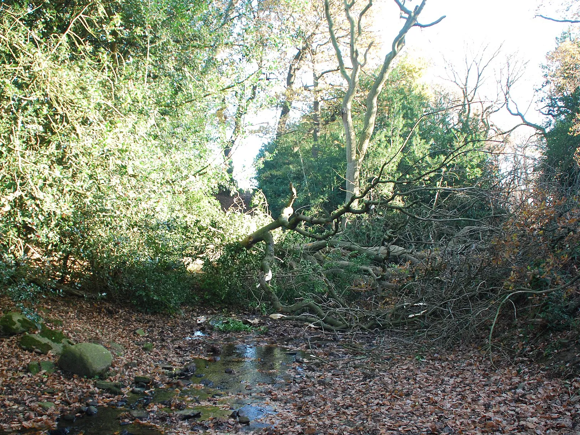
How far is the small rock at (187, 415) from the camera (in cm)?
672.7
